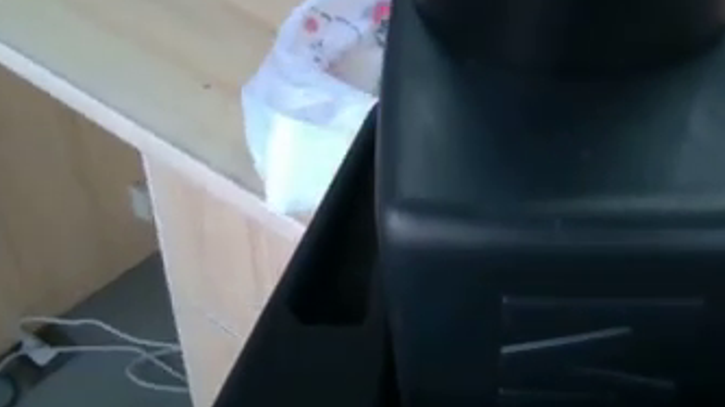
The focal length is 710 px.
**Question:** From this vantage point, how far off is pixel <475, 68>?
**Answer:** approx. 66 millimetres

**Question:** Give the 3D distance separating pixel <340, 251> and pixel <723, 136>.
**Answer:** approx. 48 millimetres

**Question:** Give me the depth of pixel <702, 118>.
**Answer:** approx. 60 millimetres

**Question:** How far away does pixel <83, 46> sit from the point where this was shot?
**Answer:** approx. 457 millimetres

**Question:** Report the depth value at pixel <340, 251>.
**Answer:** approx. 90 millimetres

